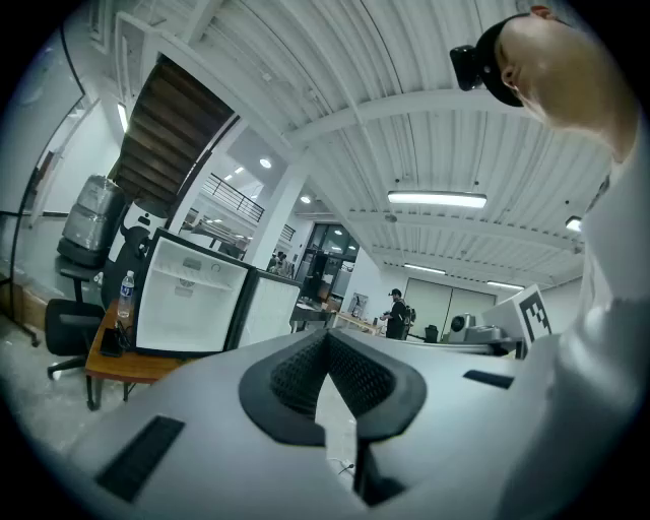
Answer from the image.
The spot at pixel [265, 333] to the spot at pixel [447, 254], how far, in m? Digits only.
4.30
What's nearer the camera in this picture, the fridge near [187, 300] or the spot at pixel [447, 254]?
fridge near [187, 300]
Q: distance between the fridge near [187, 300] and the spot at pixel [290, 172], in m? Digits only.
1.83
